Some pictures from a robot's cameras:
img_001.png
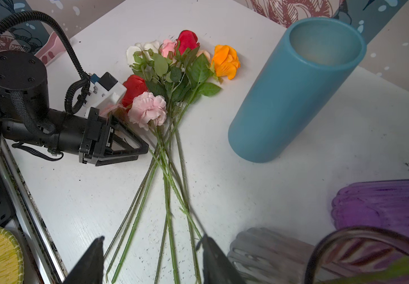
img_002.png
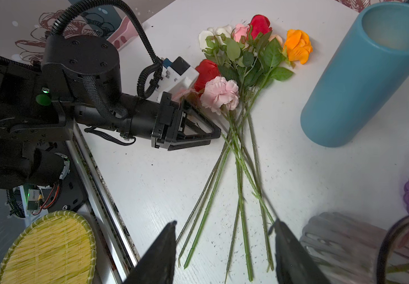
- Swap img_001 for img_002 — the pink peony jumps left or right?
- Right.
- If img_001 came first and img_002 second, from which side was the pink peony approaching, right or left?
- Left.
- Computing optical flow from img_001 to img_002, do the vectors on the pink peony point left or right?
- Right.
